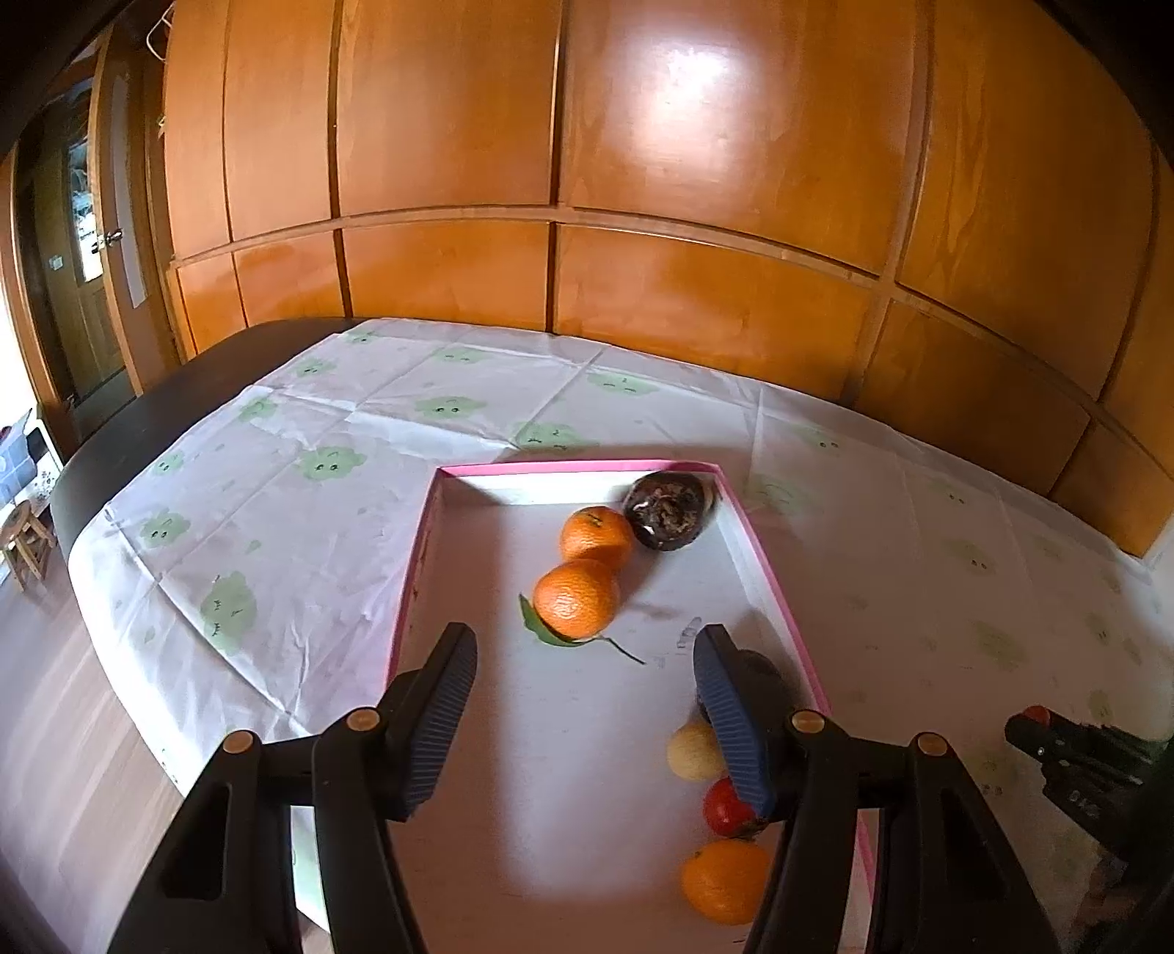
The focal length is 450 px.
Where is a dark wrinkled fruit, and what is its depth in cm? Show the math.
Location: (666, 505)
Endpoints: (627, 496), (703, 522)
Apparent span = √((703 - 627)² + (522 - 496)²) = 80 px
True span ≈ 4.8 cm
Depth = focal length · true span / apparent span = 450 · 4.8 / 80 = 27.0 cm
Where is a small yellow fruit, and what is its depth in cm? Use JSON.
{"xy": [695, 753], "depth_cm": 15.6}
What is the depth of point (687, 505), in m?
0.253
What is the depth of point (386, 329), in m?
0.546
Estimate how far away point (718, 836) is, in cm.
14.8
